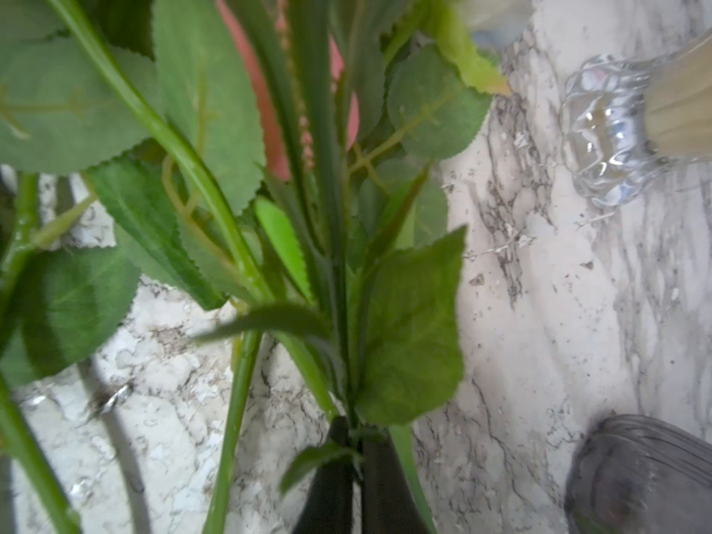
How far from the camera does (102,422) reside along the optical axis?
0.100 m

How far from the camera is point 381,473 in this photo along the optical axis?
70 millimetres

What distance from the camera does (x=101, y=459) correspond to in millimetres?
100

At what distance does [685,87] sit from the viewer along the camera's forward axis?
0.498 ft

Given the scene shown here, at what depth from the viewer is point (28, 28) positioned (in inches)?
2.96

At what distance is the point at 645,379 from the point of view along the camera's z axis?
0.236 meters

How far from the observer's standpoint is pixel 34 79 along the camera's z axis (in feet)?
0.246

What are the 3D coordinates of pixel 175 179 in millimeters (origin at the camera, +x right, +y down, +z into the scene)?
(-54, -25, 88)

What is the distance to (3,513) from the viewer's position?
0.091 meters

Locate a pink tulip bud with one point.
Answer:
[271, 115]

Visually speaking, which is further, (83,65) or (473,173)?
(473,173)

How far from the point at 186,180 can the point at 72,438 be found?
0.089 metres

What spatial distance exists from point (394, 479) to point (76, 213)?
11.5 cm

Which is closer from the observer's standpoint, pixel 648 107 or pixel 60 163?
pixel 60 163

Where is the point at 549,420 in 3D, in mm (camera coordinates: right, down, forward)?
(122, 91, 192)

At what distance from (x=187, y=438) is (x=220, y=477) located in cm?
1.8

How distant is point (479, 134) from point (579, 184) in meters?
0.086

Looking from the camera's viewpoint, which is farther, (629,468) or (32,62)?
(629,468)
